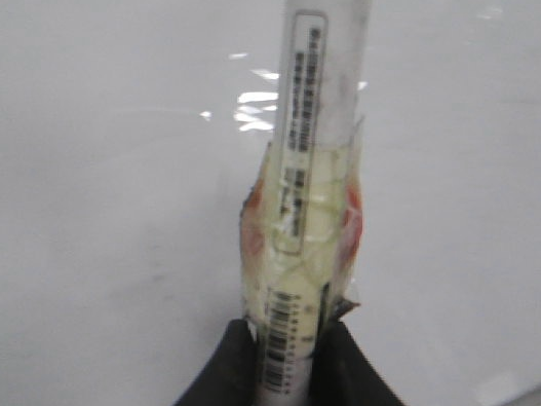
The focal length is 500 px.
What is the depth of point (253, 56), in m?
0.17
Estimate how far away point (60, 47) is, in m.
0.16
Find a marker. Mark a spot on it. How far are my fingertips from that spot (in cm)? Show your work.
Where the fingertips would meet: at (286, 358), depth ~ 11.6 cm
Marker: at (302, 218), depth ~ 9.4 cm
Ahead = object depth - fingertip depth = 9.4 - 11.6 = -2.2 cm
Right of the fingertips ~ 0.3 cm
Down from the fingertips ~ -3.2 cm
Total distance = sqrt(ahead**2 + right**2 + down**2) = sqrt((-2.2)**2 + 0.3**2 + (-3.2)**2) = 3.9 cm
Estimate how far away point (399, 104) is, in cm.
18.9
